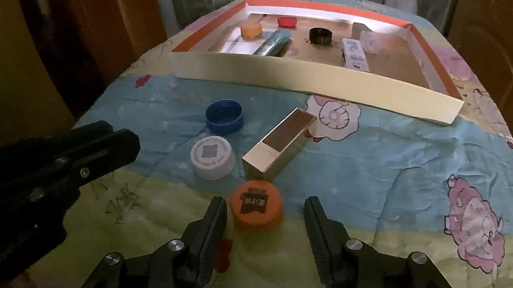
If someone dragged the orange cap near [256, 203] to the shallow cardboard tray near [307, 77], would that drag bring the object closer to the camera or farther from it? Farther.
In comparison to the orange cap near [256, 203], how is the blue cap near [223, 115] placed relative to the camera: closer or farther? Farther.
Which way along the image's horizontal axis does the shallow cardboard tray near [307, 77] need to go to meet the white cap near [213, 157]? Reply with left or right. Left.
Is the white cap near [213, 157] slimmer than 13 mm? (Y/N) N.
